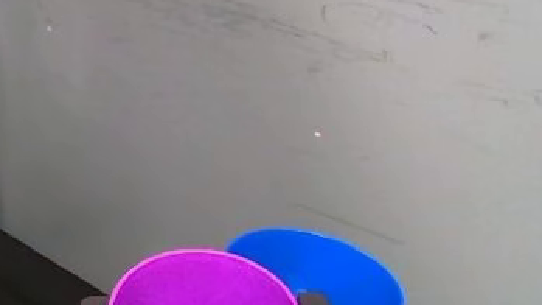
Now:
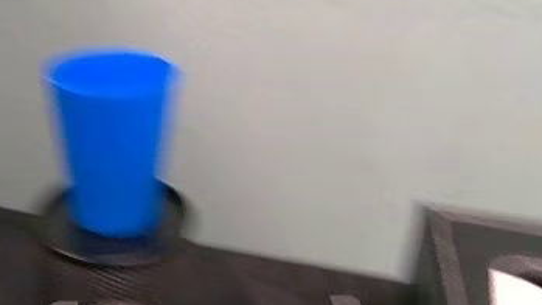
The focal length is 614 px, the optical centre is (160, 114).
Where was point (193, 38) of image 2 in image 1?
[425, 140]
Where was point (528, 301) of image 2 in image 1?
out of view
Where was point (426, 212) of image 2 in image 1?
out of view
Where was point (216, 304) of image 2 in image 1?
out of view
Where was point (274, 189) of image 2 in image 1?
out of view
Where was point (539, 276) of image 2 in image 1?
out of view
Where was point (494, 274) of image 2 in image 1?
out of view
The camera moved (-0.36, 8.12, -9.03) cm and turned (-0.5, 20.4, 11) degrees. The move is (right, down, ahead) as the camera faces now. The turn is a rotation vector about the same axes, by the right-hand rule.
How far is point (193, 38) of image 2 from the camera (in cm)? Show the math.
Same point in image 1: (425, 140)
Lens distortion: small
With the camera's turn undone = (425, 140) rotated by (0.5, -20.4, -11) degrees = (192, 106)
Shift in y = 106 - 38 = 68 px
Pixels from centre = 106 - 114 = -8 px
Depth = (focal length * move down - pixels from centre * move ahead) / shift = (614 * 8.12 - (-8) * (-9.03)) / 68 = (4985.68 - 72.24) / 68 = 4913.44 / 68 = 72.3 cm
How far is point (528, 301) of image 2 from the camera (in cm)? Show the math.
Same point in image 1: out of view, so can't triangulate
Estimated depth: about 27.5 cm
